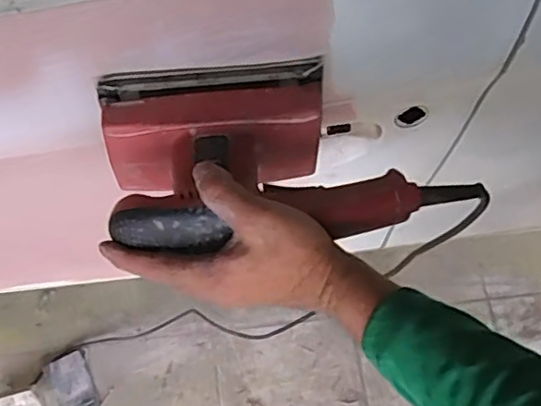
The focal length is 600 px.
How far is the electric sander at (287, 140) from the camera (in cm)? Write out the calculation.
Edge pixels: (109, 226), (489, 194)
Actual size ≈ 30.7 cm
Size in the image = √((489 - 109)² + (226 - 194)²) = 381 px
Depth = focal length × actual size / size in the image = 600 × 30.7 / 381 = 48.3 cm
